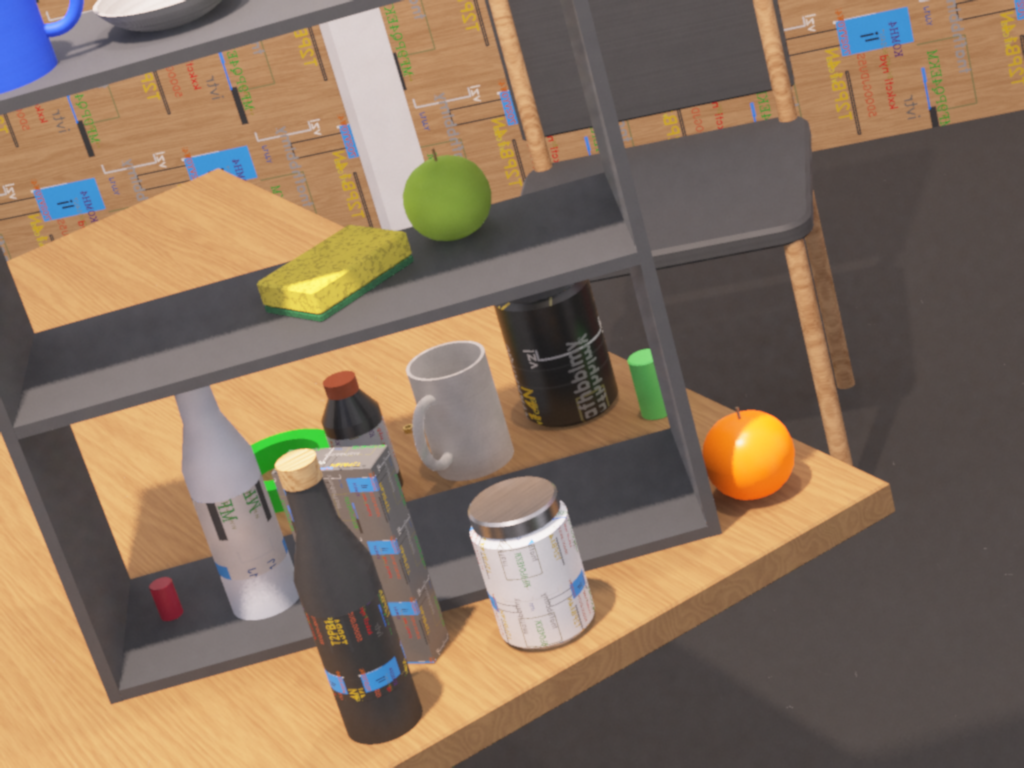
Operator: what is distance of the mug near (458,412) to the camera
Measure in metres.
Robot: 1.99m
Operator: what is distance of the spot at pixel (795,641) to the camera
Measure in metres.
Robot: 2.99m
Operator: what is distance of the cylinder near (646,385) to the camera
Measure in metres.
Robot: 2.02m
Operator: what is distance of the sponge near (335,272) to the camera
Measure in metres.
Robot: 1.77m
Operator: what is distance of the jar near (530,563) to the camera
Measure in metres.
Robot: 1.71m
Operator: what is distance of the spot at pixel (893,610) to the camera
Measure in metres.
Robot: 3.00m
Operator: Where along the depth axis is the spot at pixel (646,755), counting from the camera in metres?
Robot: 2.86m
